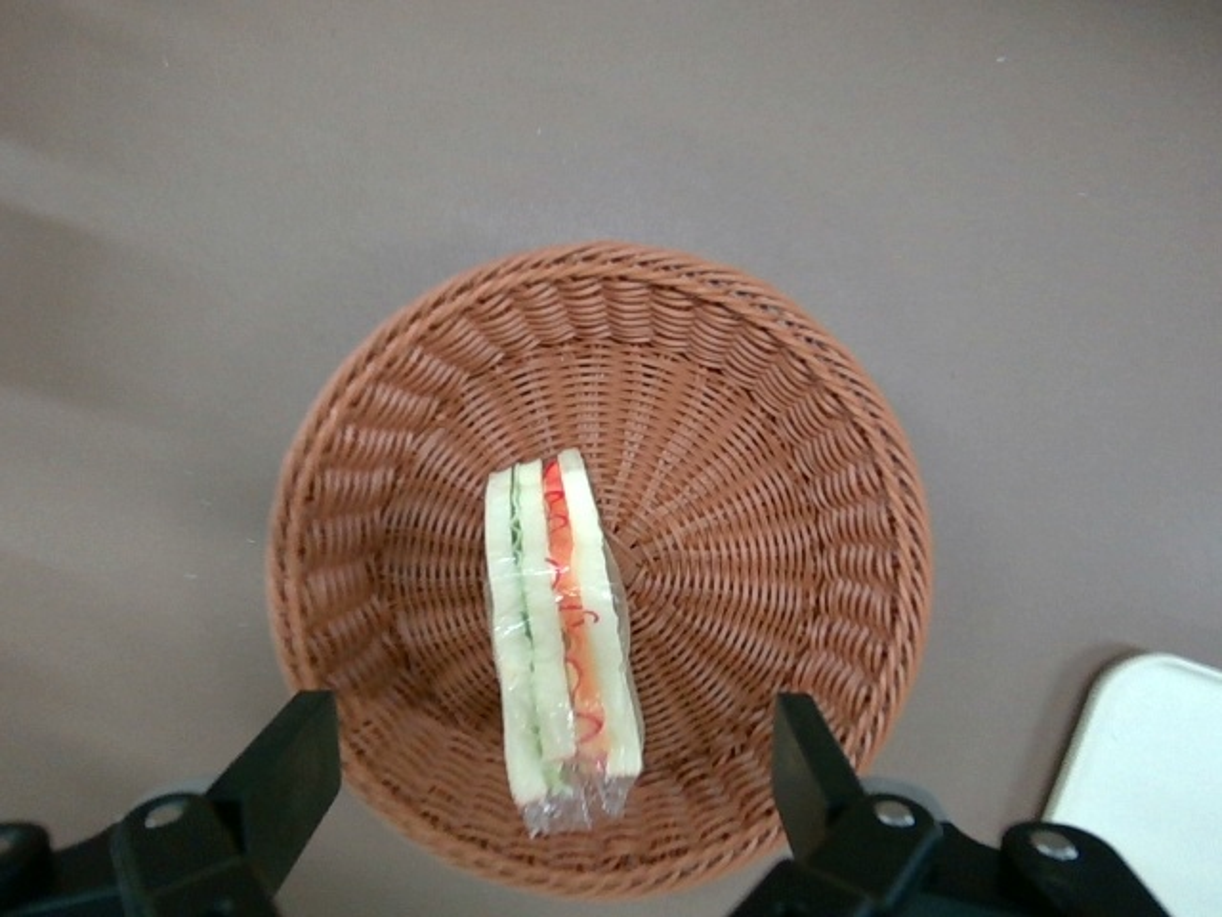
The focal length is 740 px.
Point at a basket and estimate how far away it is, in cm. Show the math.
Position in the image: (766, 400)
Opposite edges: (353, 786), (844, 350)
Size in the image = sqrt((844 - 353)**2 + (786 - 350)**2) = 657 px
Physical size ~ 29.1 cm
Depth = focal length * physical size / size in the image = 740 * 29.1 / 657 = 32.8 cm
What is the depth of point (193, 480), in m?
0.373
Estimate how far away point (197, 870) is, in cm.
9.2
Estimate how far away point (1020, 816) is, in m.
0.393
